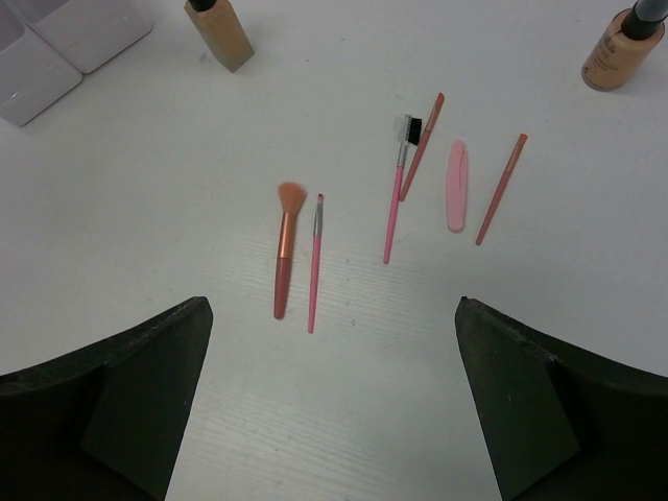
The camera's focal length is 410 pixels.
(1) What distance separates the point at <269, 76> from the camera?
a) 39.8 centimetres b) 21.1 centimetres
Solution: a
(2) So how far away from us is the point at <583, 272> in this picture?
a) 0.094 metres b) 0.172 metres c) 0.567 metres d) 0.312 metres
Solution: d
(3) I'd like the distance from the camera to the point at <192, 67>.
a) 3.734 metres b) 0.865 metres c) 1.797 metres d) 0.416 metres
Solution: d
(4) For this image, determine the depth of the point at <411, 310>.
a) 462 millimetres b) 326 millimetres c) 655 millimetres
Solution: b
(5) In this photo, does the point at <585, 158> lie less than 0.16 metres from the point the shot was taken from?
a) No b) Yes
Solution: a
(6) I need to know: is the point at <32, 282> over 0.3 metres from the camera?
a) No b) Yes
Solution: b
